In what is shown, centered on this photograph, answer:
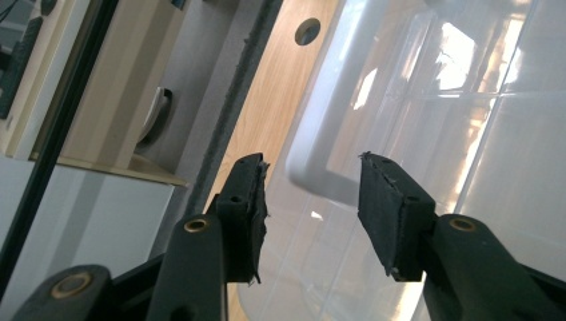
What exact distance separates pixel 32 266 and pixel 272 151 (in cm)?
124.1

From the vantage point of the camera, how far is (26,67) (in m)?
1.138

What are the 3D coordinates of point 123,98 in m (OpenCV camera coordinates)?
(-0.688, -0.263, 1.246)

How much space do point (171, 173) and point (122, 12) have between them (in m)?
0.836

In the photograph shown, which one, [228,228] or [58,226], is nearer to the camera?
[228,228]

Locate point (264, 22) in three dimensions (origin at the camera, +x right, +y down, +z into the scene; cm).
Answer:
(-9.0, -71.3, 150.1)

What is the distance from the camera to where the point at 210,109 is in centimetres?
159.2

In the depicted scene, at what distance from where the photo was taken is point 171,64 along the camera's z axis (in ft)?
6.436

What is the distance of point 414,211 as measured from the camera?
7.3 centimetres

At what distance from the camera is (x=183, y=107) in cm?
174.8

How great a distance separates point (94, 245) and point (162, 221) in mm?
310

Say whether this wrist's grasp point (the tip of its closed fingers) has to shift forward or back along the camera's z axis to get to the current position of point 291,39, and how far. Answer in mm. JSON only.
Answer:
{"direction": "forward", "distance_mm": 382}

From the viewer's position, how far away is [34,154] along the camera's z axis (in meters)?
1.046

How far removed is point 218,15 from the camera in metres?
1.775

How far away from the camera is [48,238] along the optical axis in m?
1.133

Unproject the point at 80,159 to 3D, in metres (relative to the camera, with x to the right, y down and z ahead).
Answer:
(-0.828, 0.003, 1.178)

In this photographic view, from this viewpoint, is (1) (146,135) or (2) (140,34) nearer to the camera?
(2) (140,34)

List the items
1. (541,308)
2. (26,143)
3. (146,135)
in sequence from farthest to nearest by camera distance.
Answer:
1. (146,135)
2. (26,143)
3. (541,308)

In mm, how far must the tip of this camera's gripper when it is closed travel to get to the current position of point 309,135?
19

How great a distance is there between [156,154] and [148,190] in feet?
1.547

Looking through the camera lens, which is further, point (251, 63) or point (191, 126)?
point (191, 126)

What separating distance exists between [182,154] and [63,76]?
2.289 feet

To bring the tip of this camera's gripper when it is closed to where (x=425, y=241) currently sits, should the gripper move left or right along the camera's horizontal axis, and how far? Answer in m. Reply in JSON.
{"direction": "right", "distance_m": 0.025}

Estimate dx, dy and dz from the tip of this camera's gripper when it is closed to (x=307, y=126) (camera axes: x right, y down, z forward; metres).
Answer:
(0.000, -0.021, 0.011)

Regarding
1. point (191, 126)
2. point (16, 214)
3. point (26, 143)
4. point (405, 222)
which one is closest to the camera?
point (405, 222)

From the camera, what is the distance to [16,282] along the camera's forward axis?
3.593 feet

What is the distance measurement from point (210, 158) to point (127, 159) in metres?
0.380
